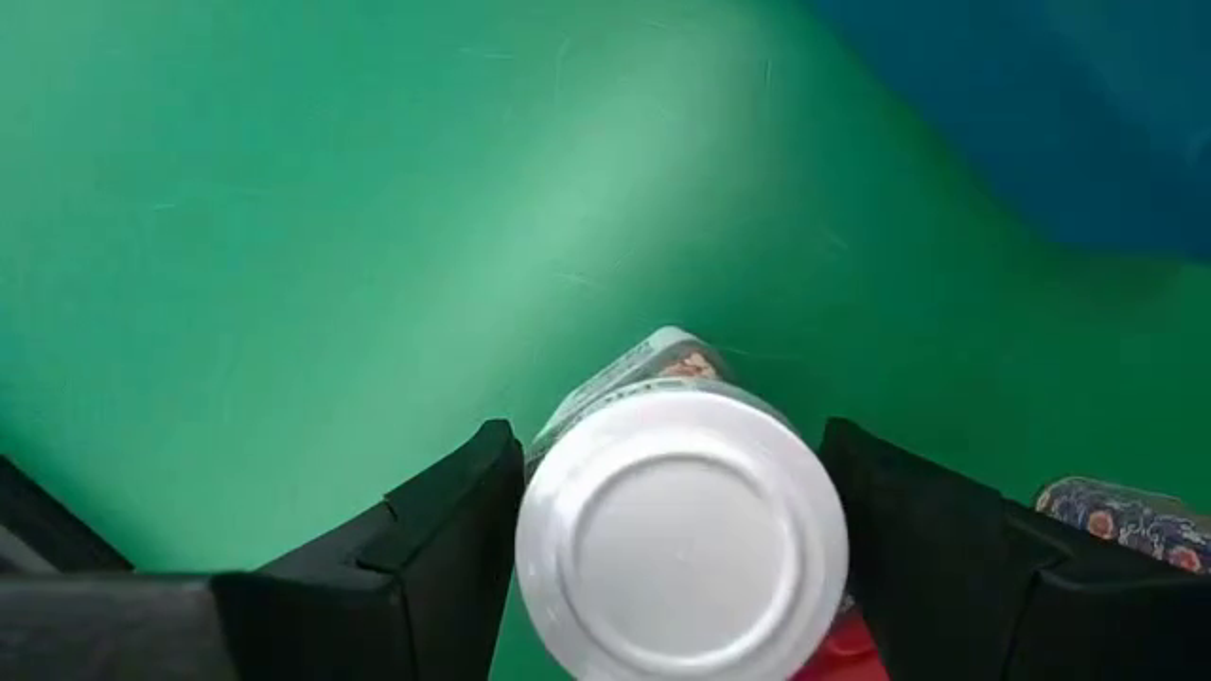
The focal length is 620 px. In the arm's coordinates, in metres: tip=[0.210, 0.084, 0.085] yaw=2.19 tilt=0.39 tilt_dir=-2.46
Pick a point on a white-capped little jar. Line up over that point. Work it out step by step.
White-capped little jar: at (682, 545)
Going straight down, the gripper lands at: (667, 452)
Error right in the image ~ 0.000 m
Error up in the image ~ -0.009 m
Image right, in the arm's axes = (cos(yaw), sin(yaw)) = (cos(2.19), sin(2.19)) = (-0.580, 0.814)
Image up, in the arm's axes = (-sin(yaw), cos(yaw)) = (-0.814, -0.580)
Move = error right * image right + error up * image up = 0.000 * (-0.580, 0.814) + (-0.009) * (-0.814, -0.580) = (0.007, 0.005) m
Target = tip + move = (0.210, 0.084) + (0.007, 0.005) = (0.217, 0.089) m
Length of the move = sqrt(0.007**2 + 0.005**2) = 0.009 m
Lined up to begin with (within 0.02 m)? 0.009 < 0.02, so yes
